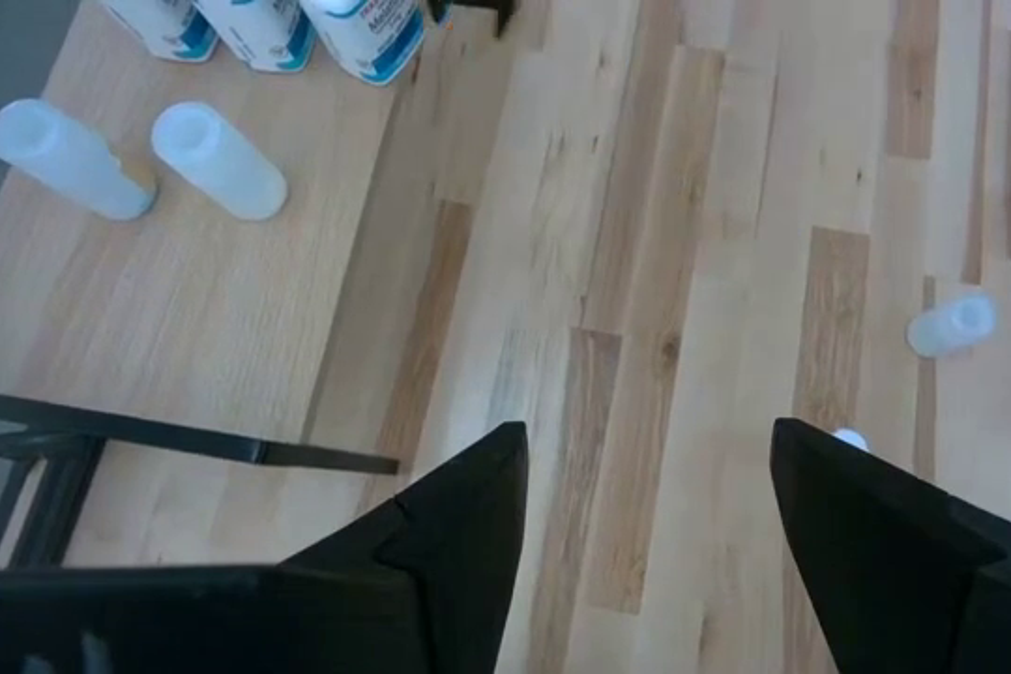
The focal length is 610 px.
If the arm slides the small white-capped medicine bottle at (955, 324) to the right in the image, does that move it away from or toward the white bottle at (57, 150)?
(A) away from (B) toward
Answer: (A)
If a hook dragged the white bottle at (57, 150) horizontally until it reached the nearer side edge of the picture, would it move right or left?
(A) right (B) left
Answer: (B)
